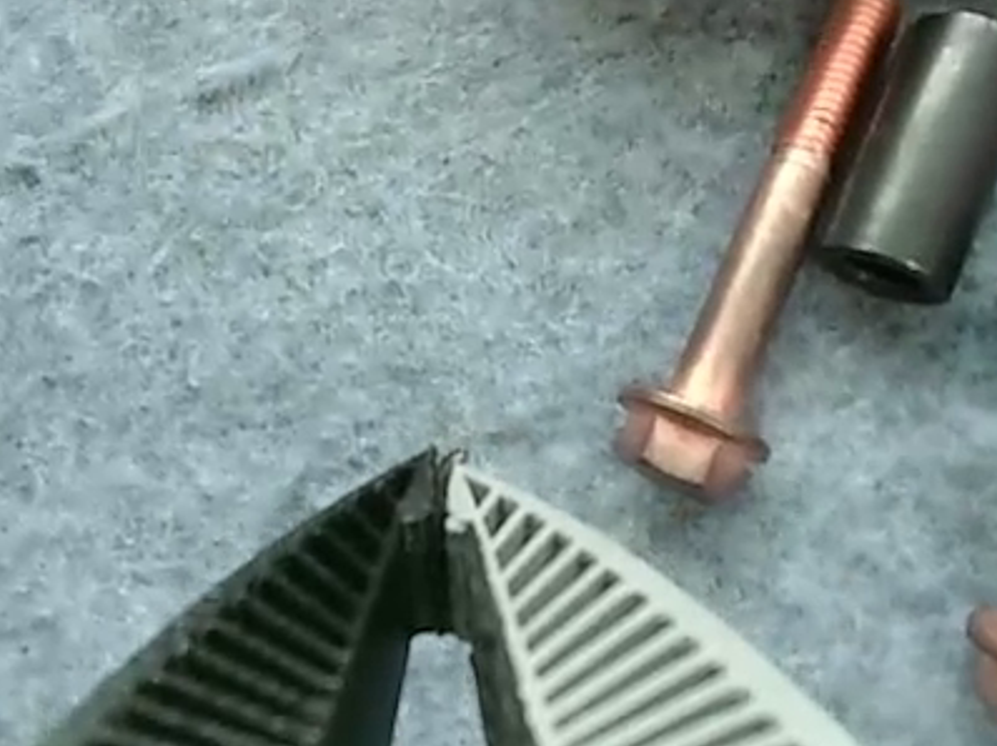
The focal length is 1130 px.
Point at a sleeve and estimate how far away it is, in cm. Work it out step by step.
Pixel: (925, 151)
Endpoints: (867, 292), (982, 14)
Size in the image = √((982 - 867)² + (292 - 14)²) = 301 px
Actual size ≈ 3.8 cm
Distance = focal length × actual size / size in the image = 1130 × 3.8 / 301 = 14.3 cm
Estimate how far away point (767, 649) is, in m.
0.147
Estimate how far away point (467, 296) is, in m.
0.166
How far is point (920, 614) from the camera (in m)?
0.143
